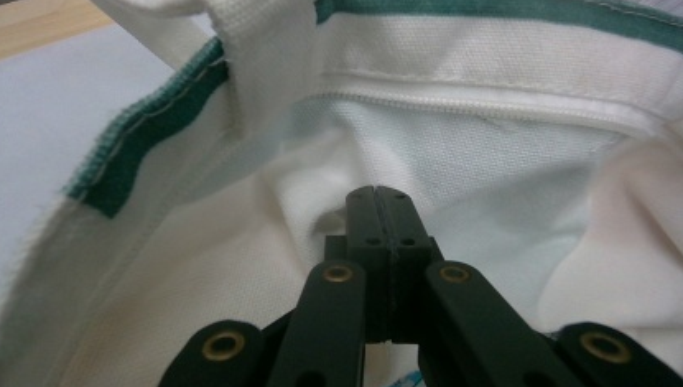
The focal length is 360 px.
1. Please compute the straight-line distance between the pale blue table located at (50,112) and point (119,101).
3.3 centimetres
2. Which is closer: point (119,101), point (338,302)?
point (338,302)
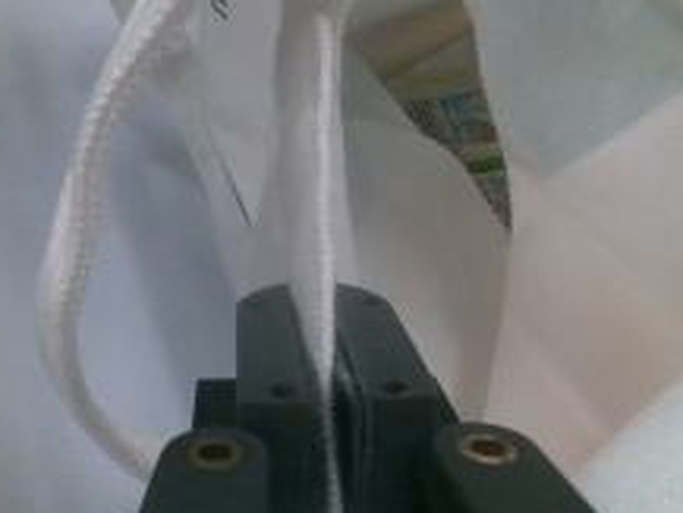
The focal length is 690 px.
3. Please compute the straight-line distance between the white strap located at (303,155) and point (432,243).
14.1 centimetres
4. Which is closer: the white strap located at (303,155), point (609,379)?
the white strap located at (303,155)
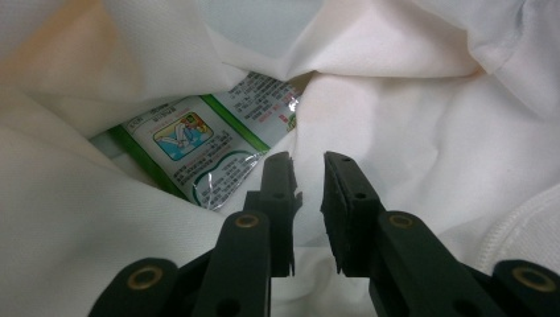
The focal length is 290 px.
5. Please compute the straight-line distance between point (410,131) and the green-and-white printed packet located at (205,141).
12.9 centimetres
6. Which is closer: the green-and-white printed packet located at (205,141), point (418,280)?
point (418,280)
